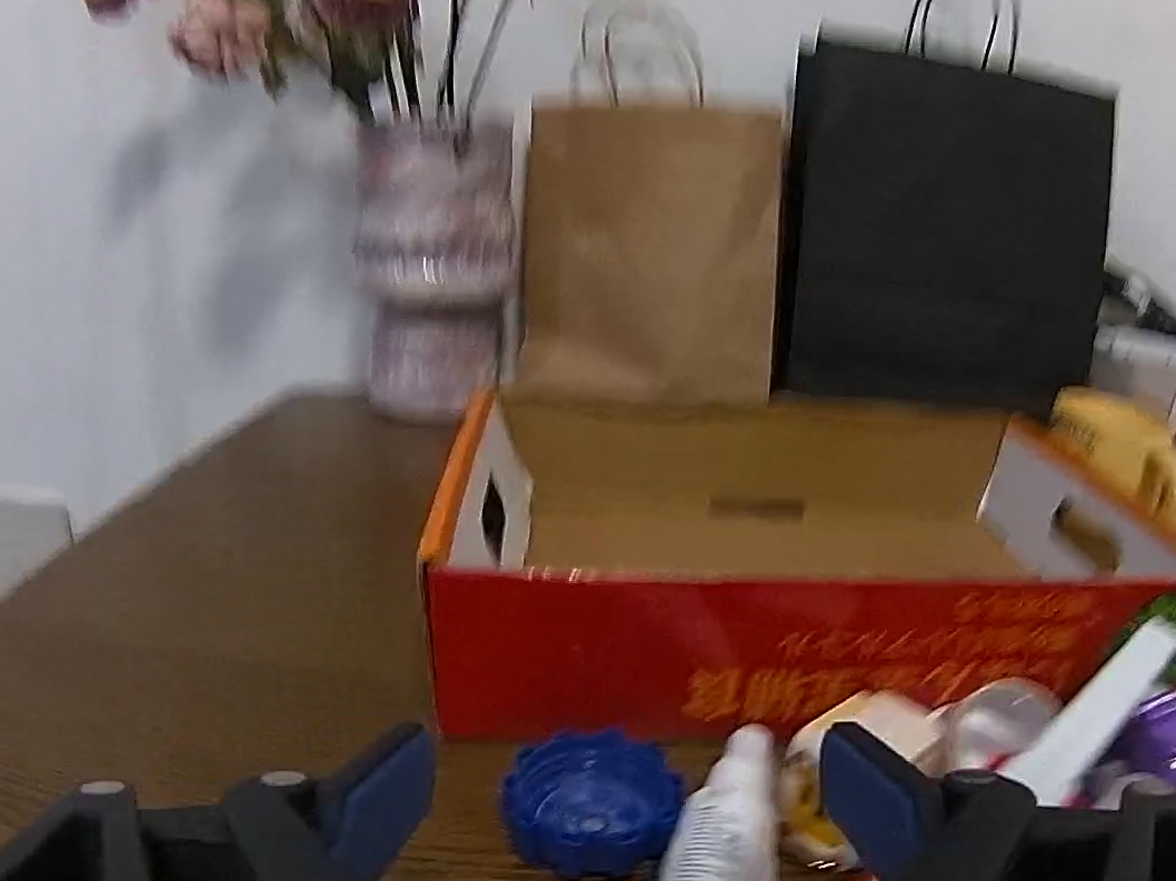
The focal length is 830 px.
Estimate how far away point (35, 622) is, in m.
0.329
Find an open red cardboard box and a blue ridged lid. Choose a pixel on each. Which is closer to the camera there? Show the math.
Open red cardboard box: pixel (811, 659), depth ≈ 28.1 cm
Blue ridged lid: pixel (595, 803), depth ≈ 23.8 cm
Comparison: 23.8 < 28.1
Closer to the camera: blue ridged lid
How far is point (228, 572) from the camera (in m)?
0.391
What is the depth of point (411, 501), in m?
0.488
